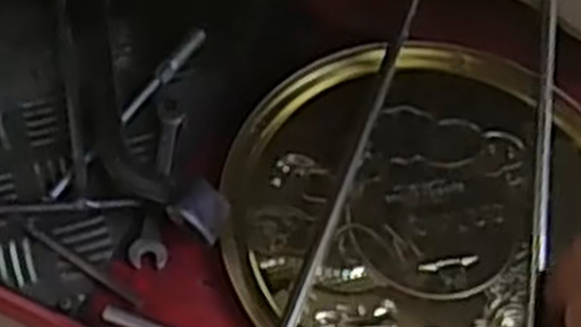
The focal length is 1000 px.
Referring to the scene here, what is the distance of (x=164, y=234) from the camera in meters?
0.618

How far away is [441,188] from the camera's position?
64.5 cm

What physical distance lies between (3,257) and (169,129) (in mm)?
135

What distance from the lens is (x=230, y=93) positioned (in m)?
0.679

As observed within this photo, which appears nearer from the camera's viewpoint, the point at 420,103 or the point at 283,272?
the point at 283,272

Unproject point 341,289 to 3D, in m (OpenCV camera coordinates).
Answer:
(0.030, 0.076, 0.602)

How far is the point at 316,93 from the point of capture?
670 millimetres

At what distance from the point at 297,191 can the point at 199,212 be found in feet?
0.246

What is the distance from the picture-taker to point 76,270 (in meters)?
0.599

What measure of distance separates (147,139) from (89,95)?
47mm

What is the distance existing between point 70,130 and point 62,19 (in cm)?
9.0

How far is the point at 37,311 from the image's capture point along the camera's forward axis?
1.942ft

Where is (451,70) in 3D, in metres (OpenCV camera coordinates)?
(0.112, -0.064, 0.700)

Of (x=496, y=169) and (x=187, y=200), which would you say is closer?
(x=187, y=200)

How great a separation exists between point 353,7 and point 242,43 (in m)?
0.085

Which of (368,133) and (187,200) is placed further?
(368,133)

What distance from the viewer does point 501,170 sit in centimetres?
65.5

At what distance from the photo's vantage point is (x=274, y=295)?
1.965 feet

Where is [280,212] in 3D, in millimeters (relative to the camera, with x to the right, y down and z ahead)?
(-6, 31, 628)

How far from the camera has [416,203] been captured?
640mm

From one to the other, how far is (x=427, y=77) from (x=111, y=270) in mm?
256
